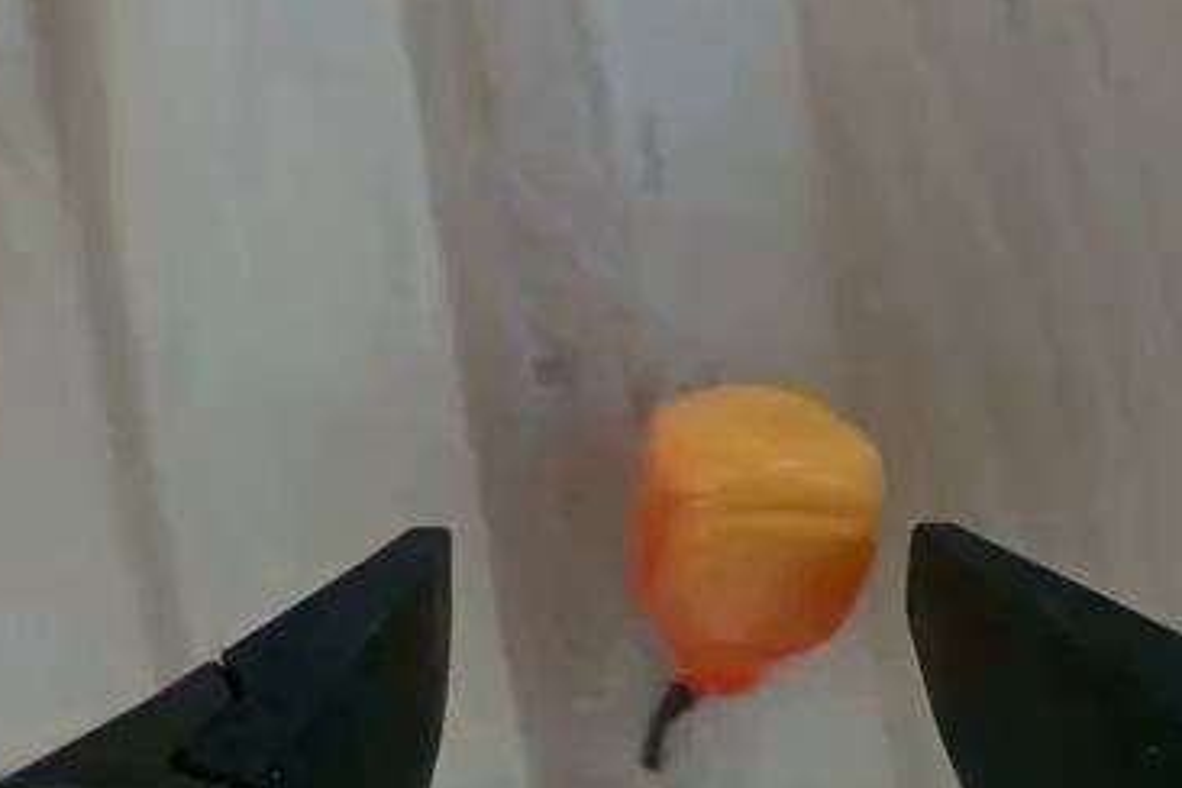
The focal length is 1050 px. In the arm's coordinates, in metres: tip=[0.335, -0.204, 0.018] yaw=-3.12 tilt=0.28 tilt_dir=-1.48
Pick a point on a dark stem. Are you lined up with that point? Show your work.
Dark stem: at (663, 721)
Where the gripper would land: (675, 557)
Gap right in the image ≈ 0.000 m
Gap up in the image ≈ -0.027 m
Image right, in the arm's axes = (cos(yaw), sin(yaw)) = (cos(-3.12), sin(-3.12)) = (-1.000, -0.022)
Image up, in the arm's axes = (-sin(yaw), cos(yaw)) = (0.022, -1.000)
Move = gap right · image right + gap up · image up = 0.000 · (-1.000, -0.022) + (-0.027) · (0.022, -1.000) = (-0.001, 0.027) m
Goal = tip + move = (0.335, -0.204) + (-0.001, 0.027) = (0.334, -0.177) m
Length of the move = √((-0.001)² + 0.027²) = 0.027 m
Lined up (within 0.02 m)? 0.027 ≥ 0.02, so no
